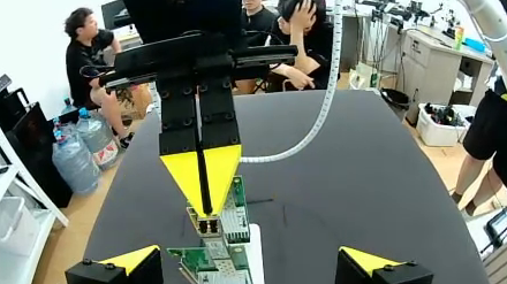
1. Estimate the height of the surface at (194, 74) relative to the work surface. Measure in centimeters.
Around 26.6 cm.
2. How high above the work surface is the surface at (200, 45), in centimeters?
Around 28.3 cm.
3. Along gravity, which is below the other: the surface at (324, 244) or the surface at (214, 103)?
The surface at (324, 244).
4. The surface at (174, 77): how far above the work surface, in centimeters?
Around 26.8 cm.
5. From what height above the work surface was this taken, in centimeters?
Around 32.1 cm.
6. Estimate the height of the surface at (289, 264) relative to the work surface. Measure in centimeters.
Around 0.0 cm.
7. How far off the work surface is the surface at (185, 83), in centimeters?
Around 26.3 cm.
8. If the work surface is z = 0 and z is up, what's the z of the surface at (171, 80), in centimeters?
Around 26.6 cm.
